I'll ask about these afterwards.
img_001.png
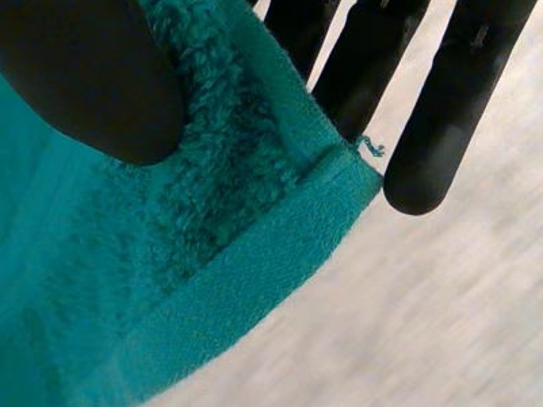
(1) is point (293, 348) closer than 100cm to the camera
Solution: yes
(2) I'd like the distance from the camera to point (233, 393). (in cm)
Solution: approximately 48cm
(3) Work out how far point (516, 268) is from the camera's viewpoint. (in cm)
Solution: approximately 52cm
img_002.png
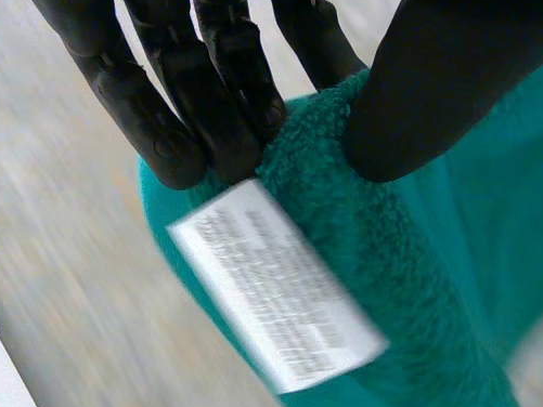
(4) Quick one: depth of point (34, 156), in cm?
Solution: approximately 55cm
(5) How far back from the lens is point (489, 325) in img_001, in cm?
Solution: approximately 52cm
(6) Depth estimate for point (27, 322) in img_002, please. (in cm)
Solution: approximately 53cm
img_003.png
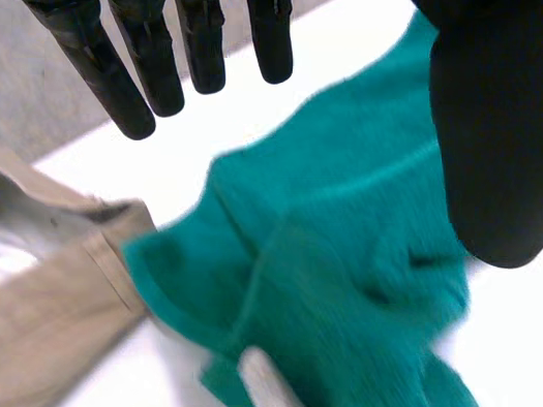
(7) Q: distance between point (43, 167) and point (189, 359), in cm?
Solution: approximately 45cm
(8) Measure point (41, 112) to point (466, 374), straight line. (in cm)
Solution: approximately 62cm
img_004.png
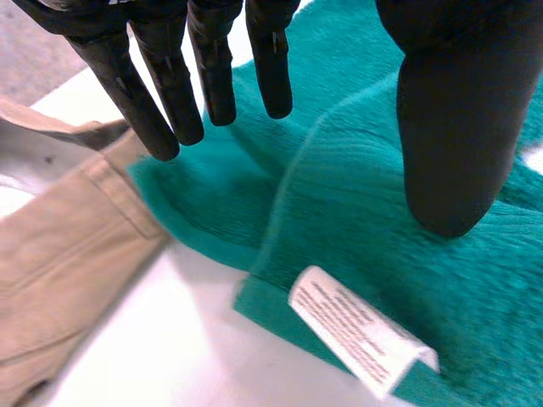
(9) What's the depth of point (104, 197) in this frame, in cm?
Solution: approximately 18cm
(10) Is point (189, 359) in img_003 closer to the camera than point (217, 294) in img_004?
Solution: no
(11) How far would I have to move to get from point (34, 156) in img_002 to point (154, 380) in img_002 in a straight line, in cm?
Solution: approximately 32cm
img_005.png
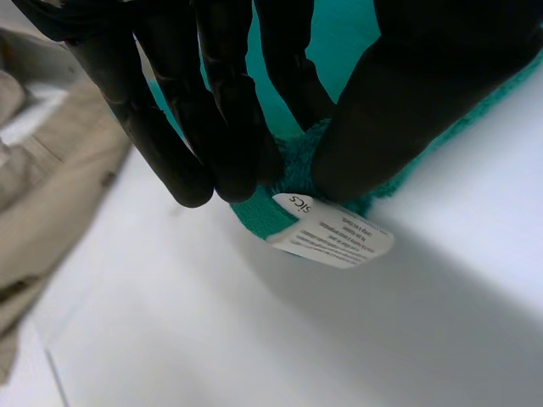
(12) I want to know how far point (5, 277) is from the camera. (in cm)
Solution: approximately 29cm
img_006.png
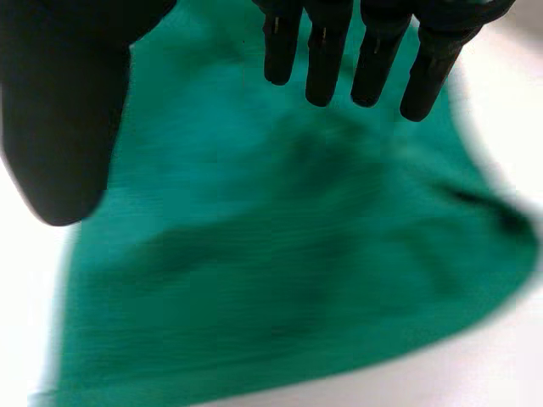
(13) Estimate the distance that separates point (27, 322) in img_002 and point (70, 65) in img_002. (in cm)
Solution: approximately 33cm
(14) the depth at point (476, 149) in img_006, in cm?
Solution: approximately 33cm
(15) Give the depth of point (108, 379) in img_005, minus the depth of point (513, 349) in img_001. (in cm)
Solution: -26cm
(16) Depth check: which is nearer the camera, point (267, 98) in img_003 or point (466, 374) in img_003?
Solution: point (466, 374) in img_003
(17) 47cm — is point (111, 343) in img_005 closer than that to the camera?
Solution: yes
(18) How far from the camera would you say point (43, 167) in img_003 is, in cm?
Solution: approximately 56cm
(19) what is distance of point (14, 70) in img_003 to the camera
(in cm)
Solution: approximately 55cm
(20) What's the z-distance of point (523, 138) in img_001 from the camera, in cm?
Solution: approximately 52cm
